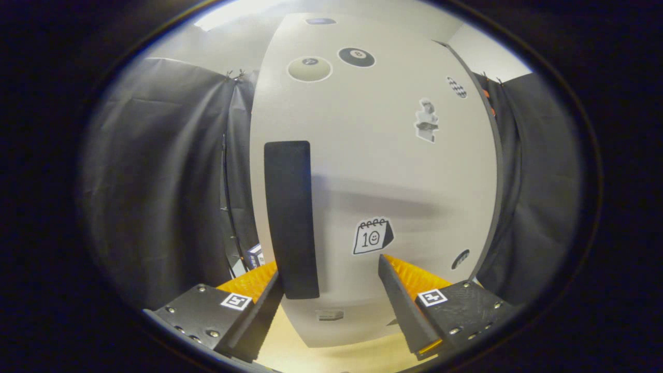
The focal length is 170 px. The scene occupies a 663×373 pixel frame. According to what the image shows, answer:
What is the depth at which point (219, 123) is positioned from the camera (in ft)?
2.231

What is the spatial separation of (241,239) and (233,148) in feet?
1.811

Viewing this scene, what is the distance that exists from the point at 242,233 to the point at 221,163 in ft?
1.449

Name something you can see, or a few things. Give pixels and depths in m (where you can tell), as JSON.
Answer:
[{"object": "small blue-and-white box", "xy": [255, 255], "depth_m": 0.485}, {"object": "white cabinet door", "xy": [393, 171]}, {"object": "light wooden tabletop", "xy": [331, 357]}, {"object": "black vertical handle", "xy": [290, 217]}, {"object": "calendar sticker", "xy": [372, 236]}]

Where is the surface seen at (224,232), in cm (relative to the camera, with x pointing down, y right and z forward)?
(24.1, -59.2, 73.6)

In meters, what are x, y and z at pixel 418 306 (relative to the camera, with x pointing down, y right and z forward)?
(0.069, 0.044, 0.061)

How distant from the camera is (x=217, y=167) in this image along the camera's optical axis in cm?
71.6

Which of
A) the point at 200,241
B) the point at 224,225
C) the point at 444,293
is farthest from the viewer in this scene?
the point at 224,225

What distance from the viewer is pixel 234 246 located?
0.767 metres

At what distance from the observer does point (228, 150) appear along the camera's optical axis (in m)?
0.739

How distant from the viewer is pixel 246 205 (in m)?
0.765

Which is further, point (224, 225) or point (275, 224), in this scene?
point (224, 225)

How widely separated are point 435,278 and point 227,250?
96.9cm

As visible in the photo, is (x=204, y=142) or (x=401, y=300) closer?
(x=401, y=300)

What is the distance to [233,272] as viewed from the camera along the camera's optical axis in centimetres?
72.0

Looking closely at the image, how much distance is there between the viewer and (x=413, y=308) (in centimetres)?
6.1

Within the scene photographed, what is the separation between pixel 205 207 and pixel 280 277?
0.825m

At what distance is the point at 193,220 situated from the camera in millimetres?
597
